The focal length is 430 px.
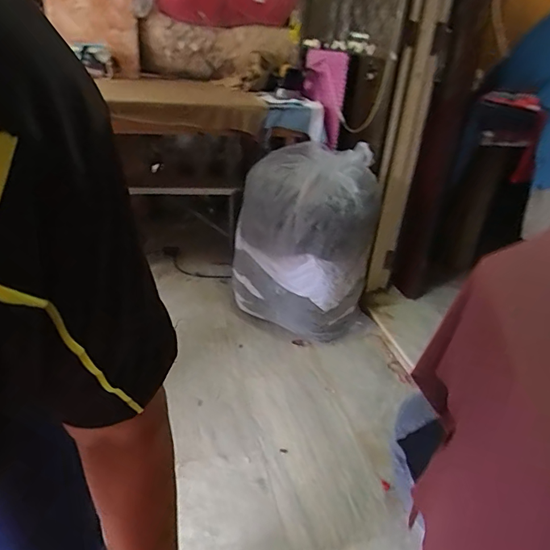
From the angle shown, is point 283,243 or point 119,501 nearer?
point 119,501

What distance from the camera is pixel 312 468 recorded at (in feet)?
3.874

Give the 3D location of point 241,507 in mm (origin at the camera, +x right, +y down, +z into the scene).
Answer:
(-84, 591, 1083)

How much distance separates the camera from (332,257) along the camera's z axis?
144.7 centimetres

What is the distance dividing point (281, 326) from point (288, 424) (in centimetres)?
43.8

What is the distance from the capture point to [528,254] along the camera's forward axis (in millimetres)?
547

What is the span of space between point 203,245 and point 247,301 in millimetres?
571

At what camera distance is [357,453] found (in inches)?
48.22

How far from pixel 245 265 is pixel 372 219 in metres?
0.520

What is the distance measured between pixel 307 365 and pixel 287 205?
1.895ft

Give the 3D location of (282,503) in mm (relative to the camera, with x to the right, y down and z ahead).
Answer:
(18, 582, 1086)

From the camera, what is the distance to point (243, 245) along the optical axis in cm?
163.0

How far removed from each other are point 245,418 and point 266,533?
36.1 centimetres

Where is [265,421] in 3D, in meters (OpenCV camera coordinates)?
(-0.029, 0.457, 1.328)

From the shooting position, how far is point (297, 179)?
5.009 feet

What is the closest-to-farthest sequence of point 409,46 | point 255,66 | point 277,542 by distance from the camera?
point 277,542
point 409,46
point 255,66

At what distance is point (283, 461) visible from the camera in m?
1.207

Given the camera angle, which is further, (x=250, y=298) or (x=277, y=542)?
(x=250, y=298)

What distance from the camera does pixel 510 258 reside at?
54.3cm

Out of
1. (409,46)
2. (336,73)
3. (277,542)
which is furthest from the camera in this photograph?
(336,73)

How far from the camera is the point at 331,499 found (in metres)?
1.107

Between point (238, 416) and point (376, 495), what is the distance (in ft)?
1.516

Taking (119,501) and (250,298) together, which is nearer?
(119,501)
